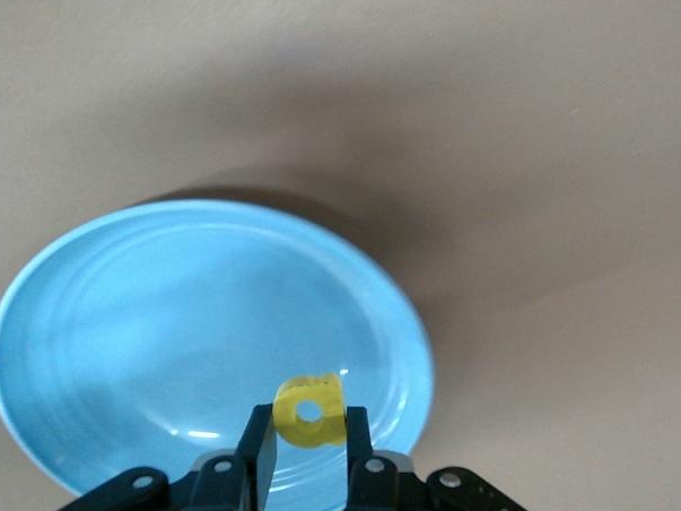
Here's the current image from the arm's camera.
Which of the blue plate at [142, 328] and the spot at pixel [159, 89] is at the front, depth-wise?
The spot at pixel [159, 89]
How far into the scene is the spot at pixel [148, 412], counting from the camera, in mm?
223mm
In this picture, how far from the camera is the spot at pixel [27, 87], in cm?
16.3cm
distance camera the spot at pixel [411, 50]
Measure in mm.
169mm
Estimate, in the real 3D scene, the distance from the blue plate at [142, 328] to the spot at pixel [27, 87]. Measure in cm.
10.8cm
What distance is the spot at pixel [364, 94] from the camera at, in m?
0.174m
